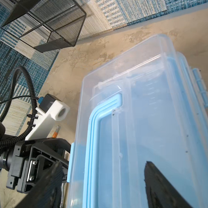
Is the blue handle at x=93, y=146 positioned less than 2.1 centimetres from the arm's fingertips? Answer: no
